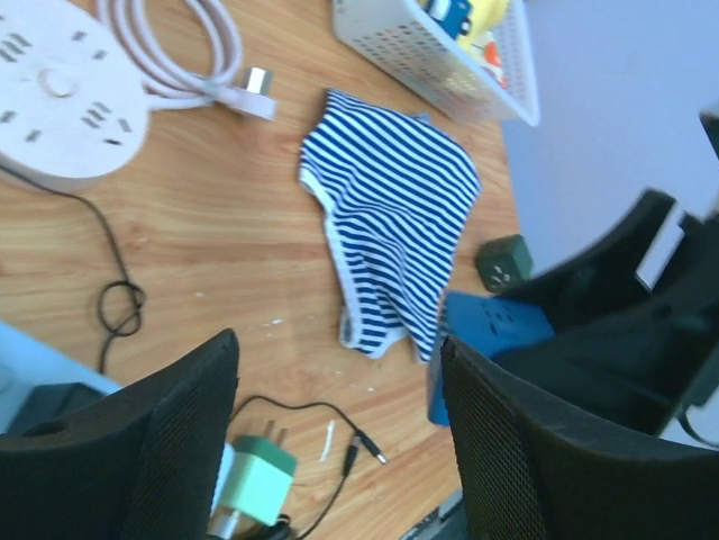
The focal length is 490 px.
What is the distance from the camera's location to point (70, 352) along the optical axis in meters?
0.250

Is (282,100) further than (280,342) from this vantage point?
Yes

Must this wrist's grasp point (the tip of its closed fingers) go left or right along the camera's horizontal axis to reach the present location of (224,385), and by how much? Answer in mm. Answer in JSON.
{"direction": "left", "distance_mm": 29}

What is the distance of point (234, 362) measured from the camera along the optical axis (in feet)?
0.452

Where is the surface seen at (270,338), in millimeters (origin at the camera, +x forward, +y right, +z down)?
(362, -67, 51)

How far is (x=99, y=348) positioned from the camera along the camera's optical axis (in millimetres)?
262

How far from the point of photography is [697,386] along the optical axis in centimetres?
21.7

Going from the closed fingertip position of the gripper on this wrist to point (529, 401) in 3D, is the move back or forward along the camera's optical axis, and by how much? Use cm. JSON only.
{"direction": "back", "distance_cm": 5.8}

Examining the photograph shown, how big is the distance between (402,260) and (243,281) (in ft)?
0.628

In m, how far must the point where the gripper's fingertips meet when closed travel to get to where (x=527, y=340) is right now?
0.142

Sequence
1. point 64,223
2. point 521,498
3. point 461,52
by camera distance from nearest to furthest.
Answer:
point 521,498 < point 64,223 < point 461,52

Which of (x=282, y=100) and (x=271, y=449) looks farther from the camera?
(x=282, y=100)

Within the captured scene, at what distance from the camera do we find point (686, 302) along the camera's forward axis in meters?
0.213

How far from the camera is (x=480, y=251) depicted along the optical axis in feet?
2.237

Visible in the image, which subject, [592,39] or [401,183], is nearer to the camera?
[401,183]

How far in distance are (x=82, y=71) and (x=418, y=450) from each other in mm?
423

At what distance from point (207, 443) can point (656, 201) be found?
271mm

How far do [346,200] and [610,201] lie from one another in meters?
0.541

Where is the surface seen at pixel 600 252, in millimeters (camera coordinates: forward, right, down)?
(284, 138, -10)

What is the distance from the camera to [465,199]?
0.551m

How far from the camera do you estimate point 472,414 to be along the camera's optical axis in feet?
0.365

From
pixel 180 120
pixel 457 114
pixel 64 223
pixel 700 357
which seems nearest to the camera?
pixel 700 357

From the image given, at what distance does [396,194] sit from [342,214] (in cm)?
7.9

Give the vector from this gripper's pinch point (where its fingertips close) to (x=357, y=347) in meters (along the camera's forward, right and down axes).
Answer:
(0.272, 0.005, 0.047)

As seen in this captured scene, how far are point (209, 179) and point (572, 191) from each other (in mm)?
679

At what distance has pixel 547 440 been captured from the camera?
7.1cm

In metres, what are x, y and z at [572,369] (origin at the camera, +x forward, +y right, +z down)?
(0.238, 0.103, 0.048)
